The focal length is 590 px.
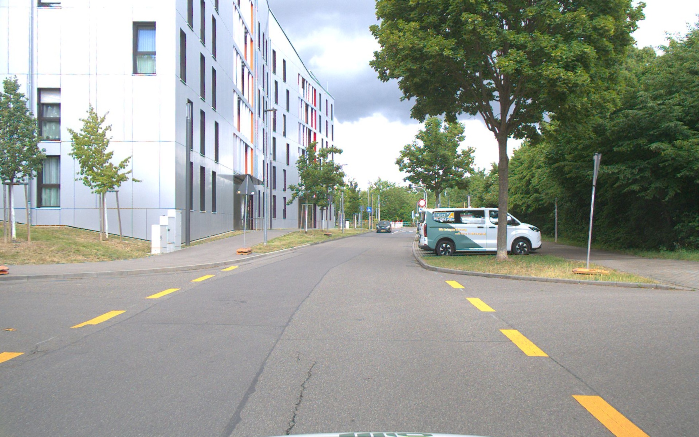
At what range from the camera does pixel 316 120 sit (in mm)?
77129

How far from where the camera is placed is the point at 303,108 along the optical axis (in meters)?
70.8

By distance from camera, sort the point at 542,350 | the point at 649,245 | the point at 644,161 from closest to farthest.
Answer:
the point at 542,350 → the point at 644,161 → the point at 649,245

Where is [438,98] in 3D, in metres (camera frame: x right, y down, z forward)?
(2.77, -3.68, 19.45)

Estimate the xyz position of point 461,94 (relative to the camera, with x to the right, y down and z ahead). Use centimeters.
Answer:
(376, -405, 2077)

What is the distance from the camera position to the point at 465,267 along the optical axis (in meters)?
17.9

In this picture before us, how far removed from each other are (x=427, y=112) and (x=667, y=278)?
9.05m

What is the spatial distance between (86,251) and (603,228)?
78.5ft

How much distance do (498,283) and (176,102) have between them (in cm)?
1777

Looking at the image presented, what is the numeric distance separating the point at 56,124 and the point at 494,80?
19.1m

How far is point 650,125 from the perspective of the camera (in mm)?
20645

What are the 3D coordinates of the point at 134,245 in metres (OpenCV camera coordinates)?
(-8.97, 1.18, 23.92)

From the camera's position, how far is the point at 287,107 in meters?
64.9

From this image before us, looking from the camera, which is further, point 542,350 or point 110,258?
point 110,258

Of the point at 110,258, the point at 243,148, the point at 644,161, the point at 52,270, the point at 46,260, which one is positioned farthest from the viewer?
the point at 243,148

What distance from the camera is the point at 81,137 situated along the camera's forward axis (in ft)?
72.4

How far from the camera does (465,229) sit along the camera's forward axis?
78.9 feet

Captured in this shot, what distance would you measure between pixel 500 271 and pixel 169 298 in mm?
8899

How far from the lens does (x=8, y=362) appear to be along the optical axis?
6419 mm

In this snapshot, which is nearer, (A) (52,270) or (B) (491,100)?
(A) (52,270)

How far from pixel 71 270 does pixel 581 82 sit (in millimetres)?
14267

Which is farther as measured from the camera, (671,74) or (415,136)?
(415,136)

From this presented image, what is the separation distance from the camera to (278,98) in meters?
61.0
